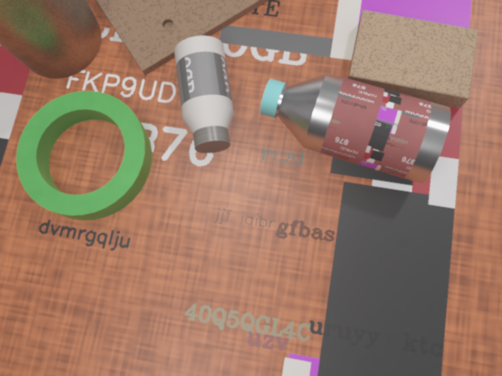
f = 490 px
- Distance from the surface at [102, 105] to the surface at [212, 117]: 101 mm
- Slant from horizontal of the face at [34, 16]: 88 deg
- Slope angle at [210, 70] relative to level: 24 deg
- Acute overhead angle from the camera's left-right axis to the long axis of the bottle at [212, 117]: 81 deg
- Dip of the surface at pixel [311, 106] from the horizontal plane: 37 deg
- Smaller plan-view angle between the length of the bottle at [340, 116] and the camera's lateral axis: 19 deg
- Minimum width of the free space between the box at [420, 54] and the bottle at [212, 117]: 102 mm
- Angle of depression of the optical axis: 76 deg
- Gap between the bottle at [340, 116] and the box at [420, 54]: 13 mm
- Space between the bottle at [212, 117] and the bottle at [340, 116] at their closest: 24 mm
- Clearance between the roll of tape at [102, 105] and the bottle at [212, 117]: 35 mm
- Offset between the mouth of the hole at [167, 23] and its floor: 6 mm
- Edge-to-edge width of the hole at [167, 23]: 10 mm
